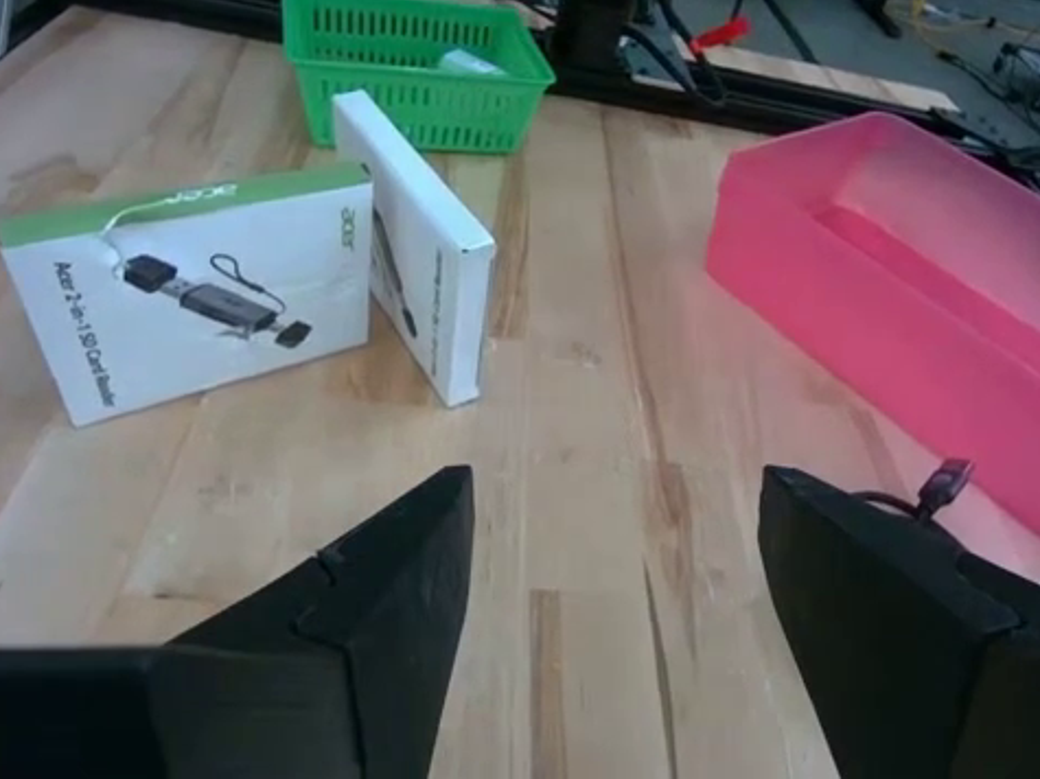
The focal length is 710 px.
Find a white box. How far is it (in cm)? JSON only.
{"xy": [432, 243], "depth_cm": 25.9}
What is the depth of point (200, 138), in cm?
40.4
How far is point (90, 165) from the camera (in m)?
0.37
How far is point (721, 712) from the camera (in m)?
0.24
